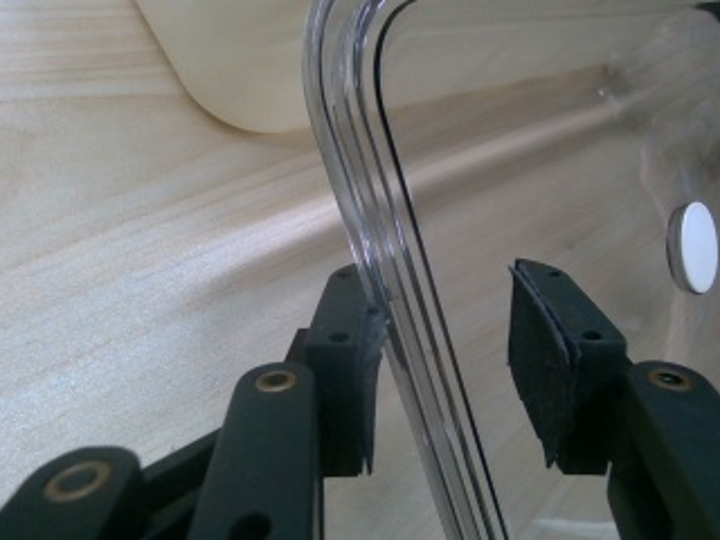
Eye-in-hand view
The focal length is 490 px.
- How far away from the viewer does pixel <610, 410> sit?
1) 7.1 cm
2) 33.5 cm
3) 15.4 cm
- 1
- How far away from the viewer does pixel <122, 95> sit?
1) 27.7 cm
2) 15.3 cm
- 2
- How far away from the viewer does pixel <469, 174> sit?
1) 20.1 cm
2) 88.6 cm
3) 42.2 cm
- 1
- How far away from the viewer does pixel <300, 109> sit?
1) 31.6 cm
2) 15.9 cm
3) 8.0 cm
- 2
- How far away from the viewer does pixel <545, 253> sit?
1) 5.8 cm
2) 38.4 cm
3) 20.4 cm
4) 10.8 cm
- 3
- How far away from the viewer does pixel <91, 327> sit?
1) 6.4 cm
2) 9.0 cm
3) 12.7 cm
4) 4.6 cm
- 3
